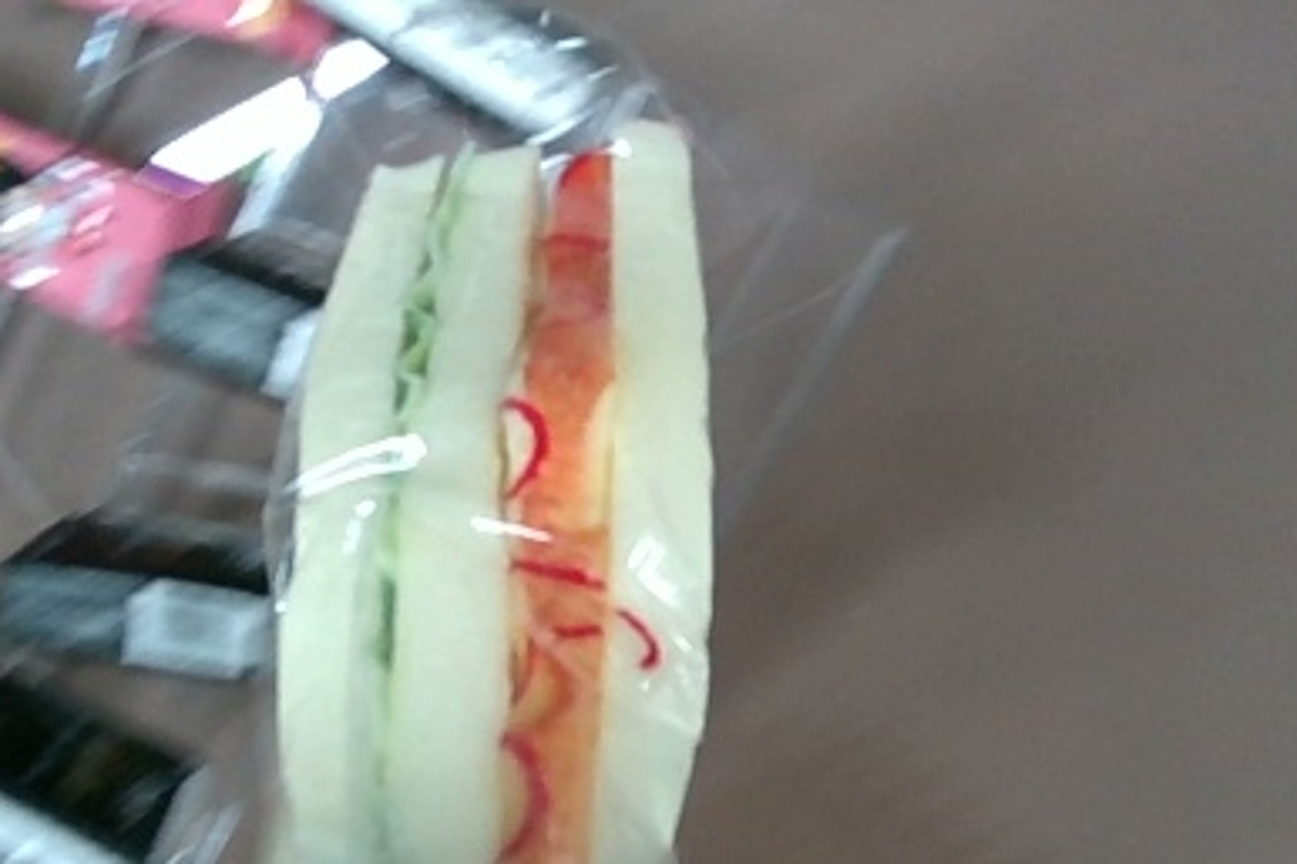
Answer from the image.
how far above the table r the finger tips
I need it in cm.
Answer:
32.7 centimetres
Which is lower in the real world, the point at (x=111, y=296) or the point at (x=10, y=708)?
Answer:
The point at (x=111, y=296)
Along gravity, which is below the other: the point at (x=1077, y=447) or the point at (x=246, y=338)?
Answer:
The point at (x=1077, y=447)
